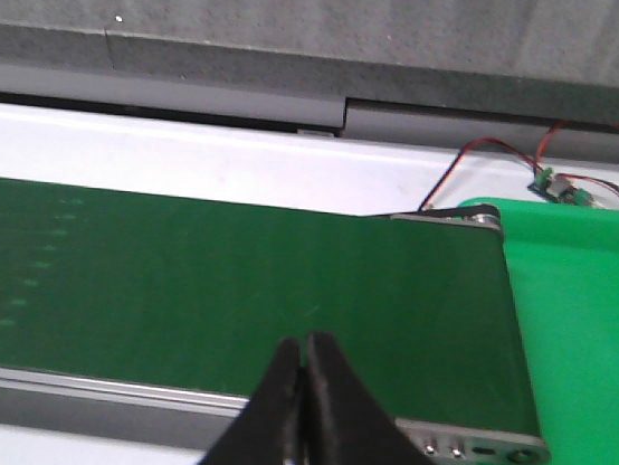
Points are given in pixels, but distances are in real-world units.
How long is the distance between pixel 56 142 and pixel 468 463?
458 mm

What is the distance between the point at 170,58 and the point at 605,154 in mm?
424

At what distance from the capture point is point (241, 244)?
1.189 feet

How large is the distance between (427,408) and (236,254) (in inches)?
5.94

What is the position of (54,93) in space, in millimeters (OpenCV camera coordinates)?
(-259, -141, 557)

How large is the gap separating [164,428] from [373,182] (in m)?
0.293

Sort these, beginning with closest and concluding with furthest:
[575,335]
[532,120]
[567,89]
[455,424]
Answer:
1. [455,424]
2. [575,335]
3. [567,89]
4. [532,120]

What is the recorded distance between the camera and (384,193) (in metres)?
0.504

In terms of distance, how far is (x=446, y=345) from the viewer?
1.030 ft

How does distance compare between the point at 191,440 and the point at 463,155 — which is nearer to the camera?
the point at 191,440

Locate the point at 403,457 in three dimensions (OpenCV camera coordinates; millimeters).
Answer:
(12, 29, 71)

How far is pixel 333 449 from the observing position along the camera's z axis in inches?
2.89

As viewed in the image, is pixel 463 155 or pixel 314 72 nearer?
pixel 314 72

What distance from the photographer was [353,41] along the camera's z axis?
500 millimetres

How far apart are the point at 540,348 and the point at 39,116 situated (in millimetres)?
512

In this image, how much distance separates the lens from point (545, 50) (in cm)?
50.1

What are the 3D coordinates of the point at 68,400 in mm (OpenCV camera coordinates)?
(-130, 91, 298)

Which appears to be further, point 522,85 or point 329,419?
point 522,85

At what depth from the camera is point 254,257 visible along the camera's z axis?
0.355 metres

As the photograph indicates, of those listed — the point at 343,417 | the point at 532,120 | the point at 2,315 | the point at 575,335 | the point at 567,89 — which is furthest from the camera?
the point at 532,120

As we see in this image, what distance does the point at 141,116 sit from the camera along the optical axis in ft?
1.870

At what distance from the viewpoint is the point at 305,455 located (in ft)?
0.313

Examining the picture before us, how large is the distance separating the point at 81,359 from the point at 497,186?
389mm
